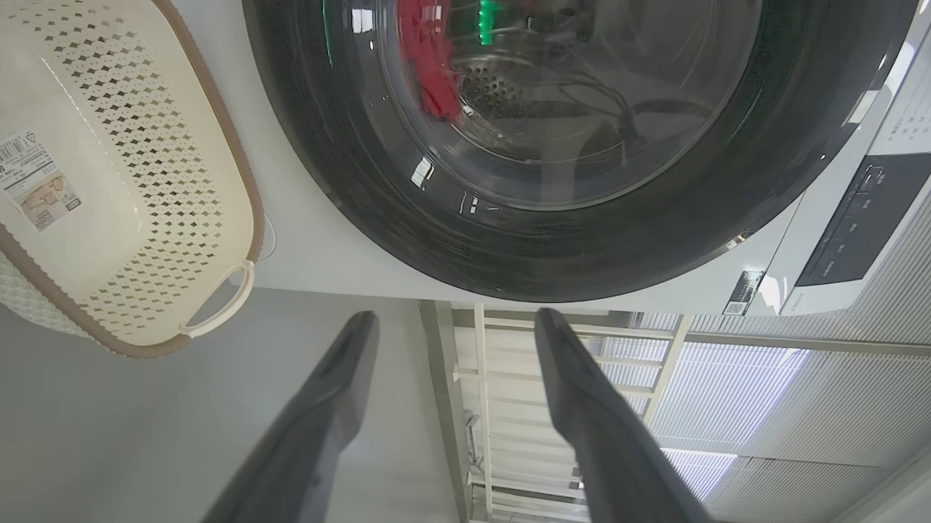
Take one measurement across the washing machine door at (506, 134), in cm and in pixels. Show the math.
Actual size ≈ 46.1 cm
Endpoints: (286, 134), (850, 134)
Apparent size = 850 − 286 = 564 px
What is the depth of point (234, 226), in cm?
46.4
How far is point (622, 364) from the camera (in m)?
1.776
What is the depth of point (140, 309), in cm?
39.2
